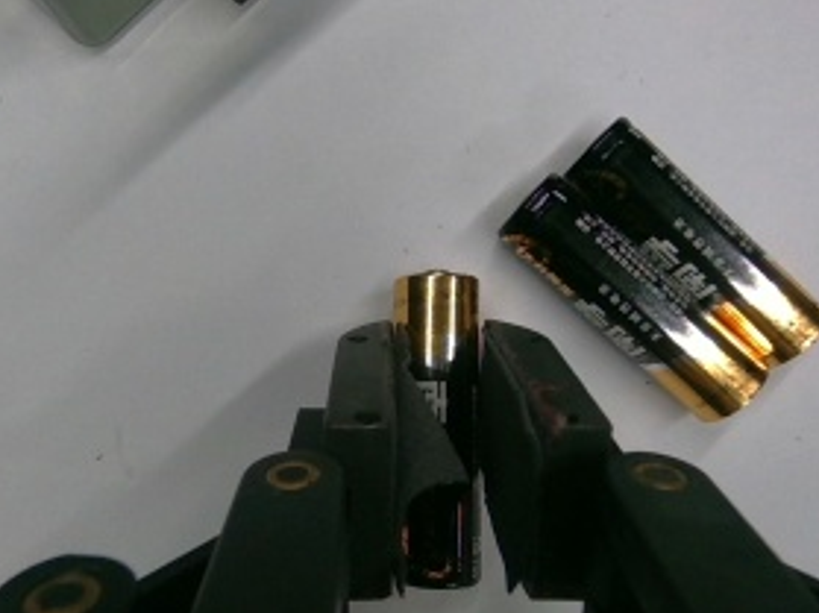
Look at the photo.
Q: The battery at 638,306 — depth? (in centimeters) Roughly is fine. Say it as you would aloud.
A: Ten centimetres
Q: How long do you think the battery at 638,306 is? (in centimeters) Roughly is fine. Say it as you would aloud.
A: Five centimetres
